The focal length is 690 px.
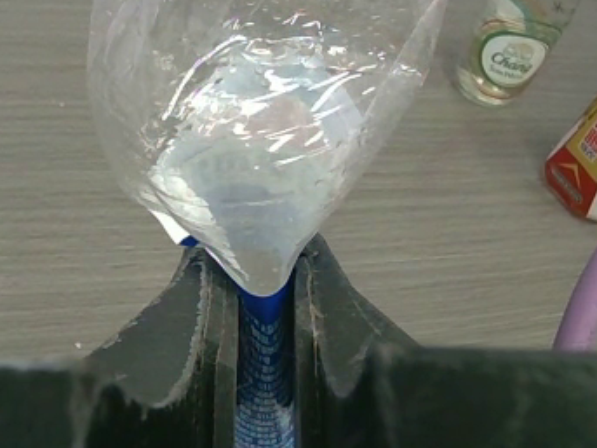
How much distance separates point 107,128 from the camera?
104mm

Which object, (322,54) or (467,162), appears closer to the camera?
(322,54)

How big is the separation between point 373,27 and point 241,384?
0.065m

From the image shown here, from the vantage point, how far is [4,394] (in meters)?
0.034

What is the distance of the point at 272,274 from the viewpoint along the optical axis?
0.106 meters

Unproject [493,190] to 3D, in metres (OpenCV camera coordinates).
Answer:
(0.147, -0.026, 0.521)

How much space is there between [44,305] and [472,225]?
11.52 inches

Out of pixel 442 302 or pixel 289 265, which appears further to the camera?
pixel 442 302

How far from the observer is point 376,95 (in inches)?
4.03

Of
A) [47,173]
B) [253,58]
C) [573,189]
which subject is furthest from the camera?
[573,189]

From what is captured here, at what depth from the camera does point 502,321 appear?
0.449 meters

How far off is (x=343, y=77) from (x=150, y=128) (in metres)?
0.029

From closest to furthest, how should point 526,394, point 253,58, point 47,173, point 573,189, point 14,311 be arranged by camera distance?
point 526,394
point 253,58
point 14,311
point 47,173
point 573,189

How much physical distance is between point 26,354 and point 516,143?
1.321ft

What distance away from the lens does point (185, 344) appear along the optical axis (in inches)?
3.42

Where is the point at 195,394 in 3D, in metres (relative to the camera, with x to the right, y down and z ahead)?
(-0.010, 0.017, 0.070)

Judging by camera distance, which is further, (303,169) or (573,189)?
(573,189)

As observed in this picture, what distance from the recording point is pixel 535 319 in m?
0.457

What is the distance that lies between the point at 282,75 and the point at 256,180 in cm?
1.6

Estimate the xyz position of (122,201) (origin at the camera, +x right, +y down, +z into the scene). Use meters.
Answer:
(-0.113, -0.015, 0.435)

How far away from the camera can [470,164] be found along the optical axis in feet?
1.749

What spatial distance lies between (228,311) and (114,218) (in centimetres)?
33.6

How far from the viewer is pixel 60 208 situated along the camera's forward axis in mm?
421
